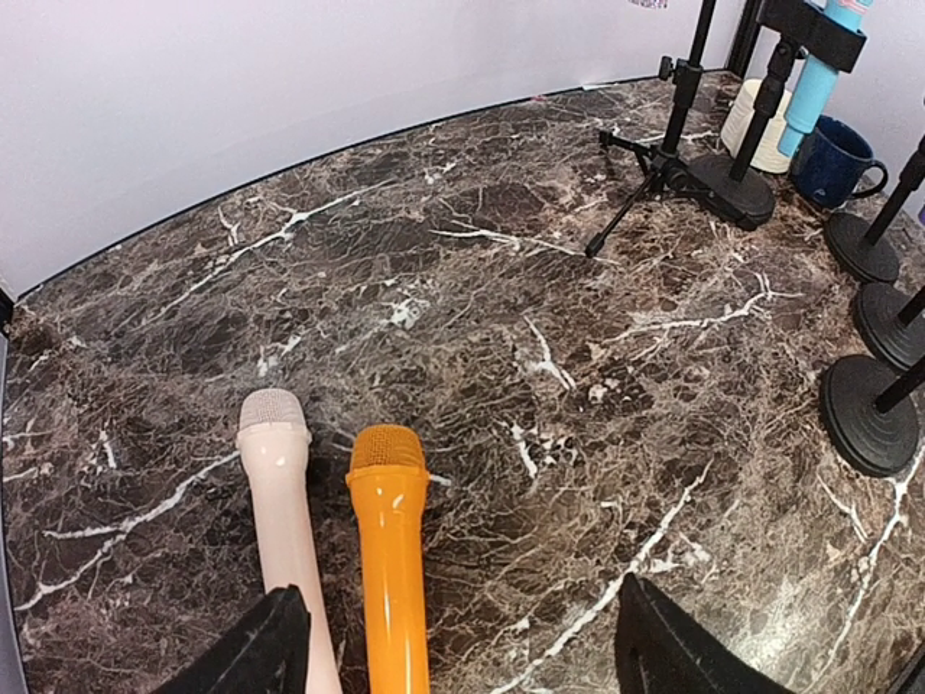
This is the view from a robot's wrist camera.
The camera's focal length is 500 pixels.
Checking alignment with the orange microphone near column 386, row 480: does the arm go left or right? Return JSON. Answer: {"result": "left"}
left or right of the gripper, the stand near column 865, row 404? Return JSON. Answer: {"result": "right"}
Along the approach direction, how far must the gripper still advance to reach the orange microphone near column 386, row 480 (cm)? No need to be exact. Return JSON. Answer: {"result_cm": 15}
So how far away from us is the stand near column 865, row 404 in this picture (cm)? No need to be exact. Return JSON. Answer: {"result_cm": 31}
